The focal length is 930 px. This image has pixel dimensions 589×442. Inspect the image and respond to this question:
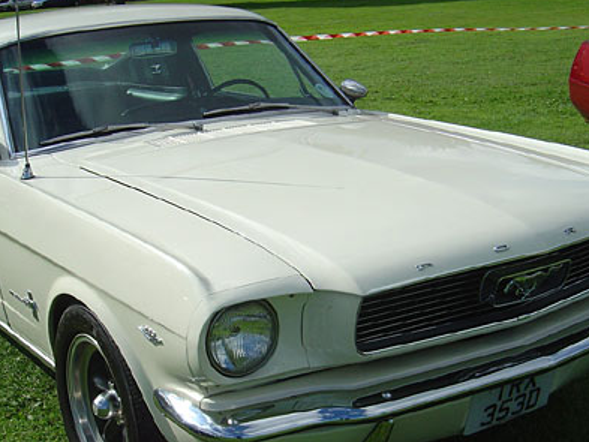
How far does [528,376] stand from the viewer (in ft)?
9.26

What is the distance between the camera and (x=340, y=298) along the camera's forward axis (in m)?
2.54

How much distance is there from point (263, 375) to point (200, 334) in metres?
0.24

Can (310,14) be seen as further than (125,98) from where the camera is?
Yes

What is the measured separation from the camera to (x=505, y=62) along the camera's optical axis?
15.7 m

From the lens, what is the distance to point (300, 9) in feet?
129

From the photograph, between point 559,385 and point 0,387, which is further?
point 0,387

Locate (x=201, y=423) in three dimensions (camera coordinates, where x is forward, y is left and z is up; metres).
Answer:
(2.46, 0.25, -0.54)

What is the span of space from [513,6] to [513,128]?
25.5 meters

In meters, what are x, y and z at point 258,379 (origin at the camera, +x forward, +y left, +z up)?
(2.53, 0.10, -0.44)

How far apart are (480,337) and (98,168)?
1.53m

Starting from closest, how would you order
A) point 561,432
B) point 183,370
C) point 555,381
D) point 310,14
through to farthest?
point 183,370 → point 555,381 → point 561,432 → point 310,14

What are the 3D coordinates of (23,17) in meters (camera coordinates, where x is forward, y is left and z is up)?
(4.28, 1.25, 0.94)

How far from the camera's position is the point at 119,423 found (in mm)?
3102

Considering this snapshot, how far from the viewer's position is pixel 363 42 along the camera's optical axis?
20790 millimetres

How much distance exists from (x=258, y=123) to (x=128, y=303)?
1.60 metres

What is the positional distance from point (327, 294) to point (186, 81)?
1944mm

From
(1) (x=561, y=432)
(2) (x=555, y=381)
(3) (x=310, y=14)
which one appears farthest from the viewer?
(3) (x=310, y=14)

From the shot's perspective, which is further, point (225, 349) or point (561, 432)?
point (561, 432)

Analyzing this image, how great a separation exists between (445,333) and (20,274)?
163 centimetres

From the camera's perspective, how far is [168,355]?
2.52m

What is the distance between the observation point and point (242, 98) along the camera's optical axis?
4348 mm

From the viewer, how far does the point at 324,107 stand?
4.50m
